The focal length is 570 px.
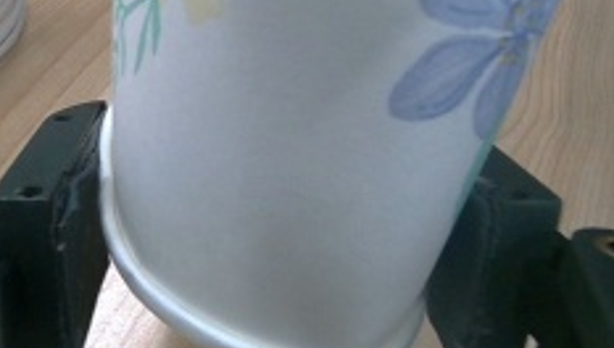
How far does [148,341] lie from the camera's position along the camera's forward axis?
134 mm

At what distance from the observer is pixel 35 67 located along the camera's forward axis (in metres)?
0.176

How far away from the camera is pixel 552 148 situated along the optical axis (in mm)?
190

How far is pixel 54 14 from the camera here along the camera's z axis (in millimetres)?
192

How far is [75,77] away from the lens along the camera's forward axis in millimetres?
177

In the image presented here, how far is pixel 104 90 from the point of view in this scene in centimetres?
17.5

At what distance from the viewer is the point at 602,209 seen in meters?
0.180

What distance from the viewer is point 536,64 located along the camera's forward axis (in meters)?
0.212

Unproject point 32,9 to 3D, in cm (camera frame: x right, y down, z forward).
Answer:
(-9.9, -6.0, 19.2)

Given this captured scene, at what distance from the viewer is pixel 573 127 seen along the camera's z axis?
0.197 meters
